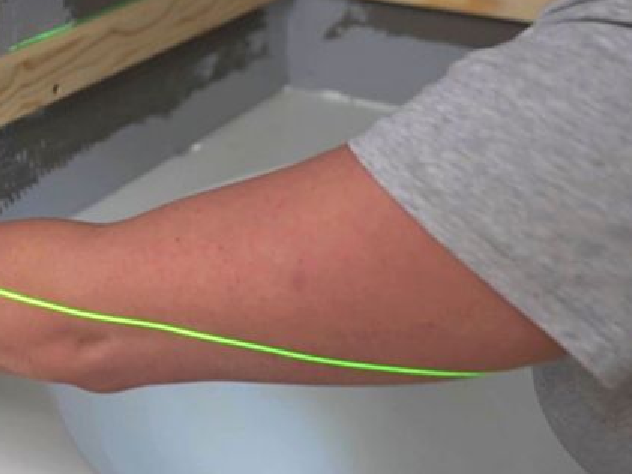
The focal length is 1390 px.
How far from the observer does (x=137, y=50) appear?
1.40 m

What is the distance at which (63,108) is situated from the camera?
134cm

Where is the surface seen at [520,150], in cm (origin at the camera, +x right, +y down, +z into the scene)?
(9, -4, 68)

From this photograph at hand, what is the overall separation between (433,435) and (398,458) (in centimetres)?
4

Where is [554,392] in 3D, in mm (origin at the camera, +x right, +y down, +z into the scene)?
(142, 93, 898)

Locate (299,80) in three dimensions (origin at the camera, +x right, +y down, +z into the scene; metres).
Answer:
(-0.02, -0.20, 1.78)

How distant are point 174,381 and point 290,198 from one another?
149 mm

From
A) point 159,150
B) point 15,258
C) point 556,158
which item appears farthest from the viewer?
point 159,150

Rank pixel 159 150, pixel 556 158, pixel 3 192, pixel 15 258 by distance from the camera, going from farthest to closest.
pixel 159 150 → pixel 3 192 → pixel 15 258 → pixel 556 158

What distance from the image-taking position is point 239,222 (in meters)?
0.75

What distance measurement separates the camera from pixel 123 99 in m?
1.45

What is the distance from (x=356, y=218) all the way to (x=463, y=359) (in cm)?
9

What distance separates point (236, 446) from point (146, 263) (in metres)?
0.64

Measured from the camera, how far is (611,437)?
0.86 metres

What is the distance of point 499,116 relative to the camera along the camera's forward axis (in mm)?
688

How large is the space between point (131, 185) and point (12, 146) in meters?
0.23

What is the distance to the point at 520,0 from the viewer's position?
1584 millimetres

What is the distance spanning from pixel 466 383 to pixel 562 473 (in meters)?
0.12

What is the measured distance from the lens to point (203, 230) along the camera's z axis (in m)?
0.76

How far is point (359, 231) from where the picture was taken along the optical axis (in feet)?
2.31

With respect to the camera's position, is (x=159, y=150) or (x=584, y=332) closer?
(x=584, y=332)

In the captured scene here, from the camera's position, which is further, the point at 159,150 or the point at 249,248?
the point at 159,150
